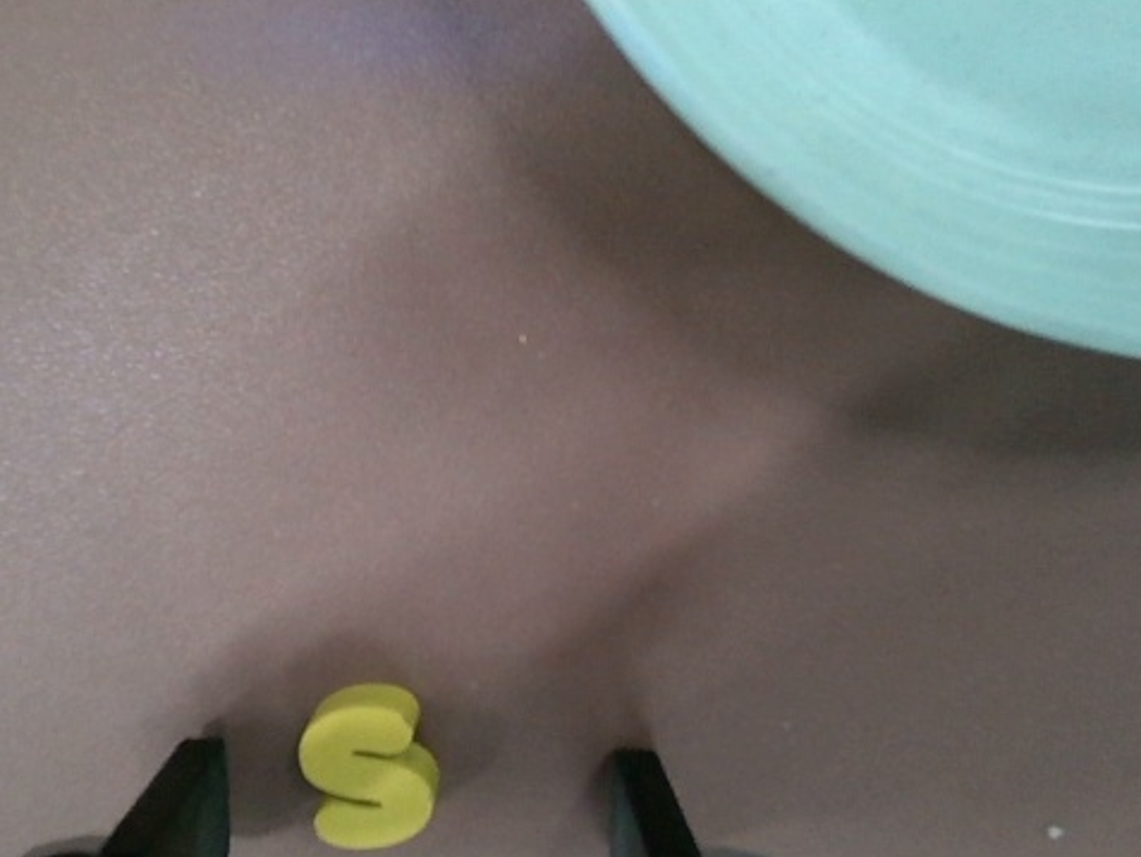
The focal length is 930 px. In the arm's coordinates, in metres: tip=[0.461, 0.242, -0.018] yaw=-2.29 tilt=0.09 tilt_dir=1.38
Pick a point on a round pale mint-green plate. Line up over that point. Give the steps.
Round pale mint-green plate: pixel (974, 73)
Where the gripper would land: (423, 786)
Offset right in the image ≈ 0.078 m
Offset up in the image ≈ 0.114 m
Image right, in the arm's axes = (cos(yaw), sin(yaw)) = (cos(-2.29), sin(-2.29)) = (-0.659, -0.752)
Image up, in the arm's axes = (-sin(yaw), cos(yaw)) = (0.752, -0.659)
Move = offset right × image right + offset up × image up = 0.078 × (-0.659, -0.752) + 0.114 × (0.752, -0.659) = (0.034, -0.134) m
Goal = tip + move = (0.461, 0.242) + (0.034, -0.134) = (0.495, 0.108) m
Length of the move = √(0.034² + (-0.134)²) = 0.138 m
Lined up before moving (within 0.02 m)? 0.138 ≥ 0.02, so no
